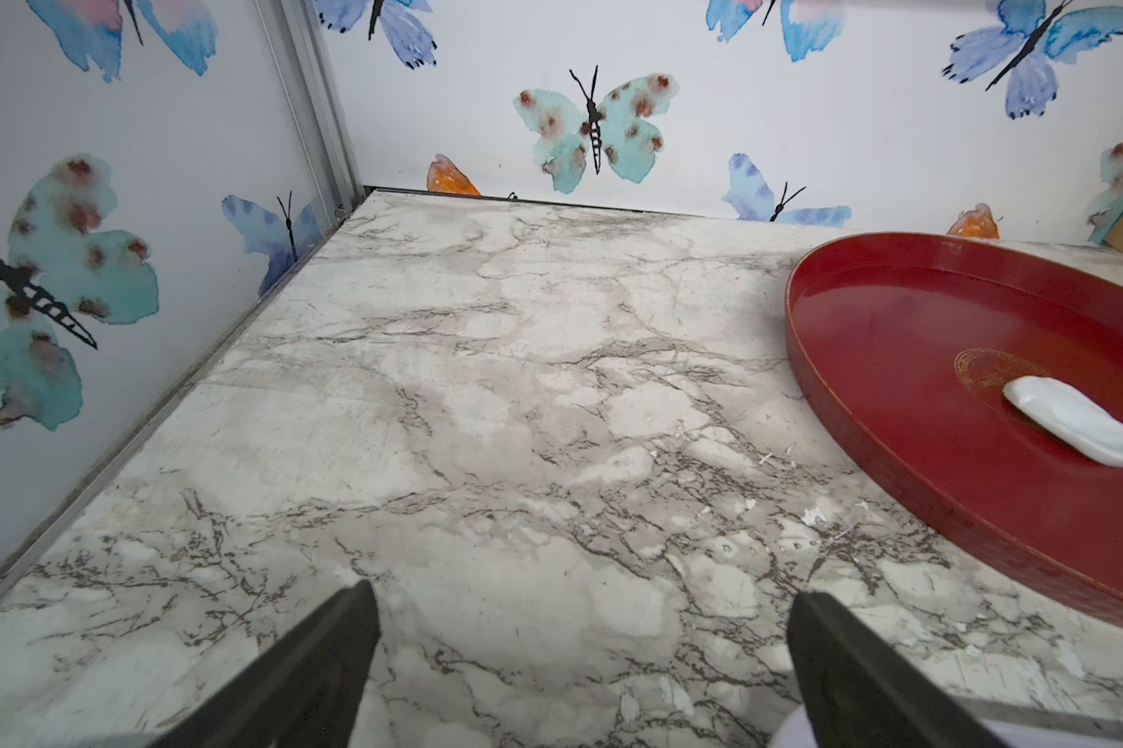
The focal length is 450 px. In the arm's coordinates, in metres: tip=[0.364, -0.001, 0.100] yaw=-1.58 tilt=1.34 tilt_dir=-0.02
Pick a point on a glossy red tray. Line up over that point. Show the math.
Glossy red tray: pixel (920, 320)
Where the gripper would land: (567, 731)
Error right in the image ≈ 0.260 m
Error up in the image ≈ 0.231 m
Image right, in the arm's axes = (cos(yaw), sin(yaw)) = (cos(-1.58), sin(-1.58)) = (-0.009, -1.000)
Image up, in the arm's axes = (-sin(yaw), cos(yaw)) = (1.000, -0.009)
Move = error right * image right + error up * image up = 0.260 * (-0.009, -1.000) + 0.231 * (1.000, -0.009) = (0.229, -0.262) m
Goal = tip + move = (0.364, -0.001) + (0.229, -0.262) = (0.593, -0.263) m
Length of the move = sqrt(0.229^2 + (-0.262)^2) = 0.348 m
Already lined up (within 0.02 m)? 0.348 >= 0.02, so no
